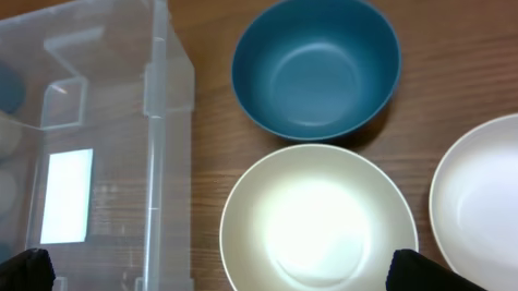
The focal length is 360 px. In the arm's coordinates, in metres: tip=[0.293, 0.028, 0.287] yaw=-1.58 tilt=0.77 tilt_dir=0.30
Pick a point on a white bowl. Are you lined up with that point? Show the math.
White bowl: at (508, 213)
Where the gripper would land if it went straight down: (297, 255)
Offset right in the image ~ 0.192 m
Offset up in the image ~ 0.038 m
Image right, in the arm's axes = (cos(yaw), sin(yaw)) = (cos(-1.58), sin(-1.58)) = (-0.009, -1.000)
Image up, in the arm's axes = (-sin(yaw), cos(yaw)) = (1.000, -0.009)
Move = offset right * image right + offset up * image up = 0.192 * (-0.009, -1.000) + 0.038 * (1.000, -0.009) = (0.036, -0.192) m
Goal = tip + move = (0.293, 0.028) + (0.036, -0.192) = (0.329, -0.164) m
Distance to move = sqrt(0.036**2 + (-0.192)**2) = 0.195 m
Lined up (within 0.02 m)? 0.195 >= 0.02, so no
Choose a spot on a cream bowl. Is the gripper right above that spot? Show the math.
Cream bowl: at (318, 239)
Where the gripper would land if it went straight down: (297, 255)
Offset right in the image ~ 0.022 m
Offset up in the image ~ 0.016 m
Image right, in the arm's axes = (cos(yaw), sin(yaw)) = (cos(-1.58), sin(-1.58)) = (-0.009, -1.000)
Image up, in the arm's axes = (-sin(yaw), cos(yaw)) = (1.000, -0.009)
Move = offset right * image right + offset up * image up = 0.022 * (-0.009, -1.000) + 0.016 * (1.000, -0.009) = (0.016, -0.022) m
Goal = tip + move = (0.293, 0.028) + (0.016, -0.022) = (0.309, 0.006) m
Distance to move = sqrt(0.016**2 + (-0.022)**2) = 0.027 m
Lined up (within 0.02 m)? 0.027 >= 0.02, so no
